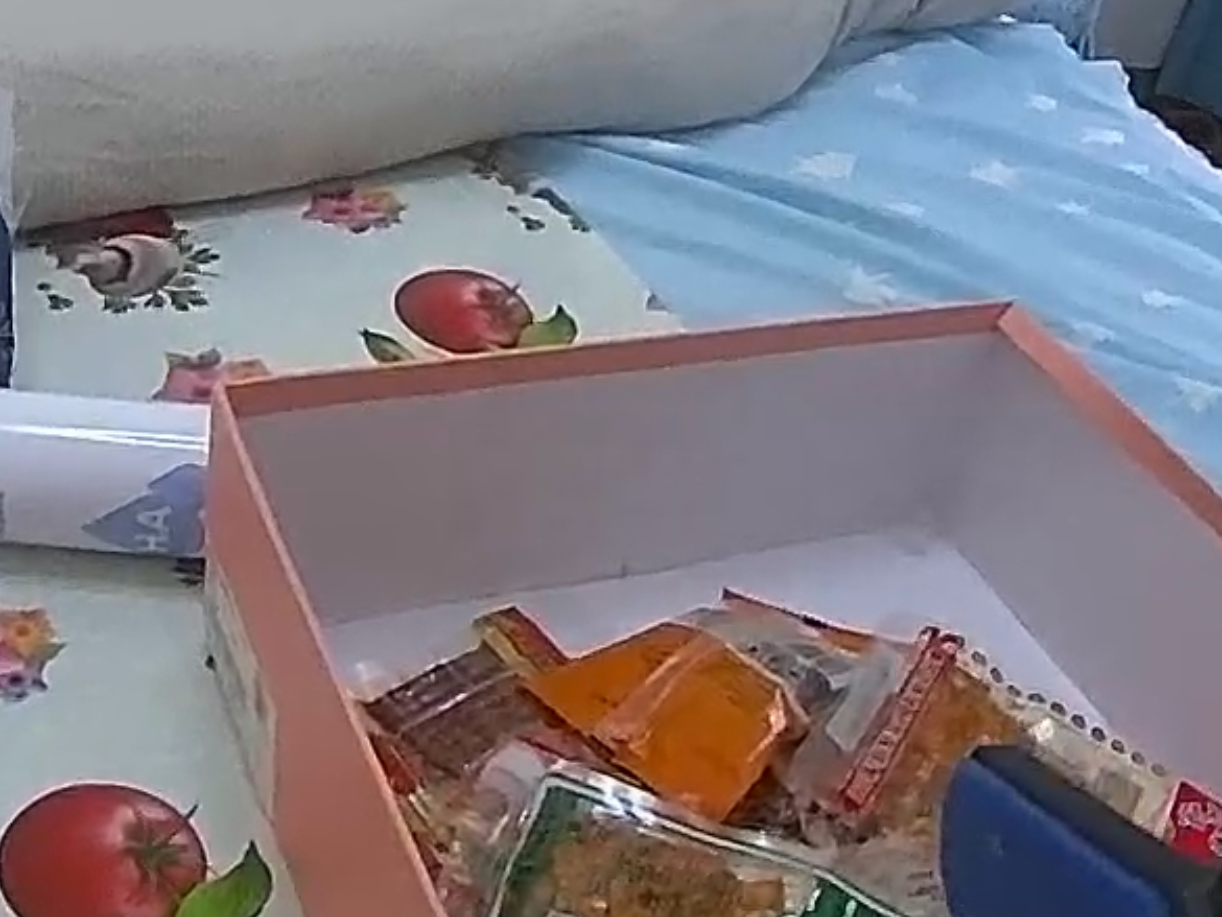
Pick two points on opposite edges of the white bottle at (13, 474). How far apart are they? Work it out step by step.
Real size ≈ 5.7 cm
Opposite edges: (8, 541), (20, 391)
Size in the image = sqrt((20 - 8)^2 + (541 - 391)^2) = 150 px
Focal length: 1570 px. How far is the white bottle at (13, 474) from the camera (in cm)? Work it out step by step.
Depth = focal length * real size / size in the image = 1570 * 5.7 / 150 = 59.7 cm
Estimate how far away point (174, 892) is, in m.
0.478
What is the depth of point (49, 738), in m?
0.522
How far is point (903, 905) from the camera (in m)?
0.463
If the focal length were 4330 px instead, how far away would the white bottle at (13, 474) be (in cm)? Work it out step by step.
Depth = focal length * real size / size in the image = 4330 * 5.7 / 150 = 164.5 cm
